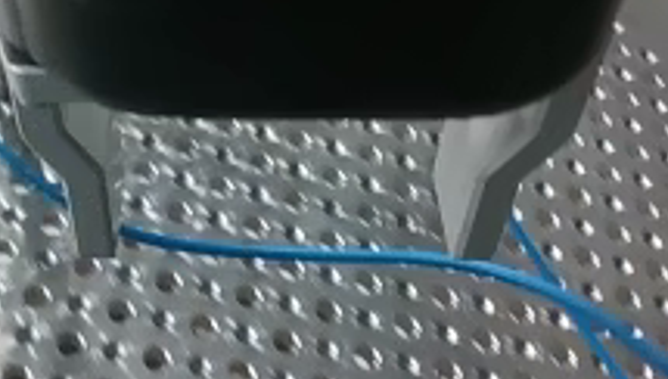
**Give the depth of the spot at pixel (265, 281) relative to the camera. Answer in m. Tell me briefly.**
The camera is 0.329 meters from the spot at pixel (265, 281).

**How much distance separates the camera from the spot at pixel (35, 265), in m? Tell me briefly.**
It's about 0.308 meters away.

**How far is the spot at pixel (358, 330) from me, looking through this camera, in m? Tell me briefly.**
0.329 meters or so.

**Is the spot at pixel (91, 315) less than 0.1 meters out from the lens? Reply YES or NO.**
NO.

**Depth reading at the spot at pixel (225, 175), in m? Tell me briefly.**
Around 0.349 meters.

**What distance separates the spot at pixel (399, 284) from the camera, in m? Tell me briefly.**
Approximately 0.345 meters.

